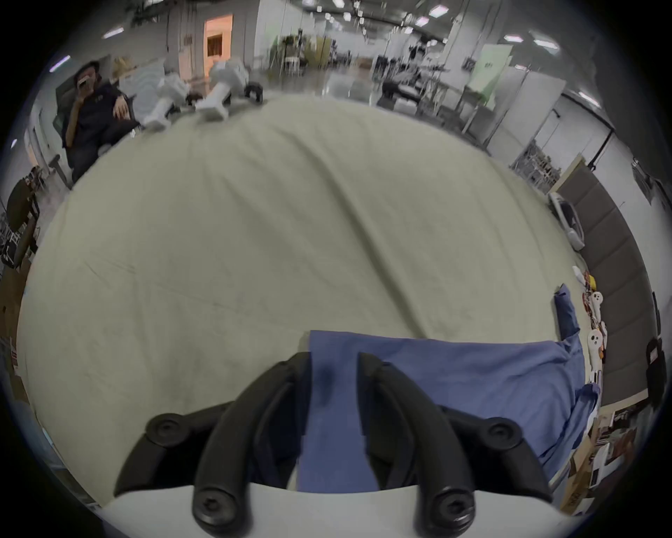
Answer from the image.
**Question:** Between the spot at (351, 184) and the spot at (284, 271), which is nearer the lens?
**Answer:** the spot at (284, 271)

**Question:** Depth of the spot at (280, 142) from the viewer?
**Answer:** ~29.4 cm

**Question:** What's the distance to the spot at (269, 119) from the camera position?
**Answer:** ~35.0 cm

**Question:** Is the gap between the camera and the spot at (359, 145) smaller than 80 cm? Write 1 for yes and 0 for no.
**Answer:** 1

